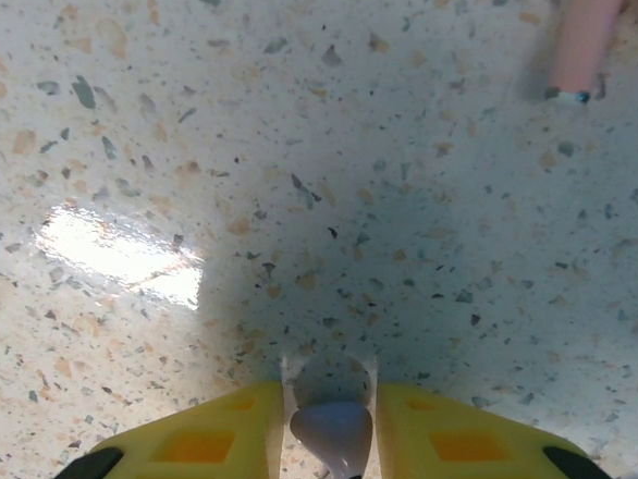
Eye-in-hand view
i need the depth for the pinkish earbud stem at pixel (585, 35)
61 mm
The spot at (572, 314) — depth?
83 mm
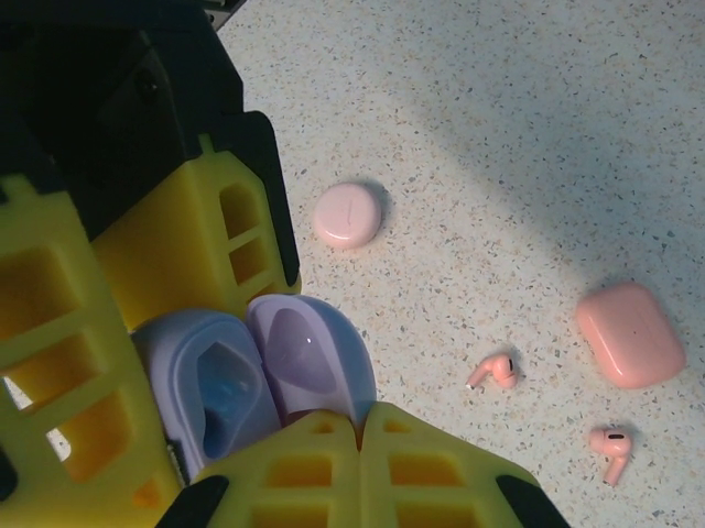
i need the depth for the open lid at pixel (314, 358)
83 mm
The spot at (306, 94) — depth?
358 mm
